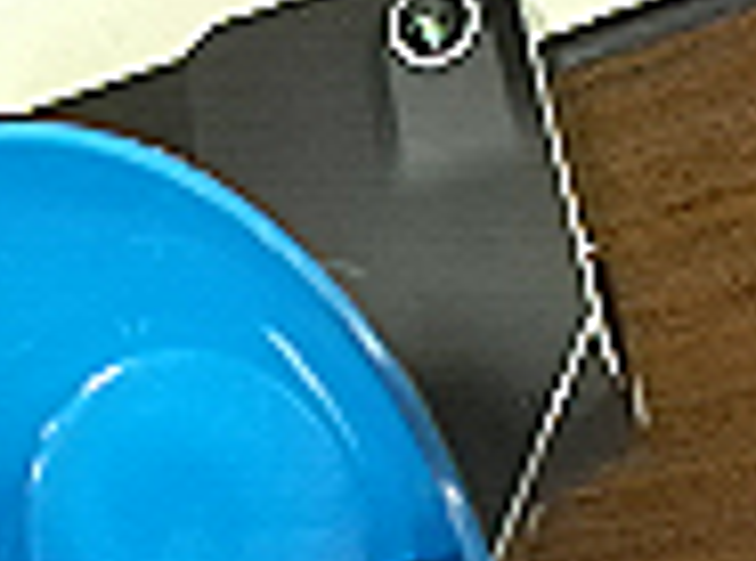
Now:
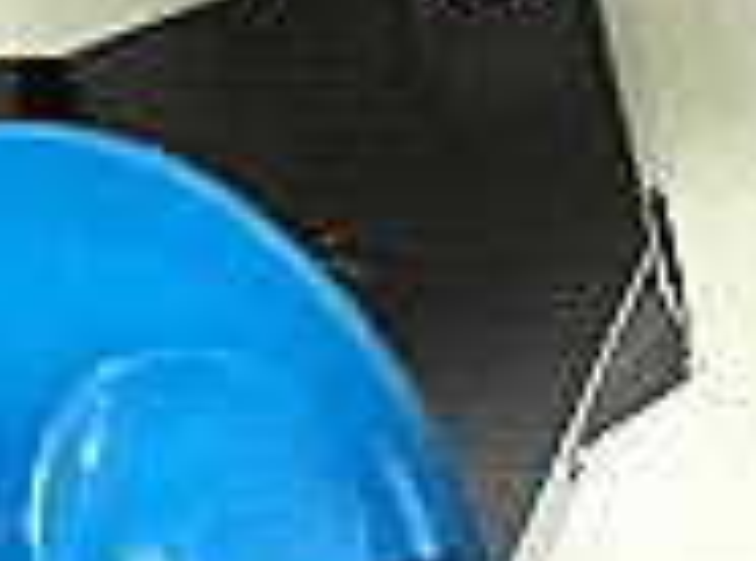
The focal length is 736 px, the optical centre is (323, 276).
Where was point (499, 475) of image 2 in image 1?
hidden
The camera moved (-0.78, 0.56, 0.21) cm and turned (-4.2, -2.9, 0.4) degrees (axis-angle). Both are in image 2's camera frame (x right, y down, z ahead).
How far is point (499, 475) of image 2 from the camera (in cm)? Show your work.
Same point in image 1: hidden, so can't triangulate
Depth by eye: about 38.6 cm
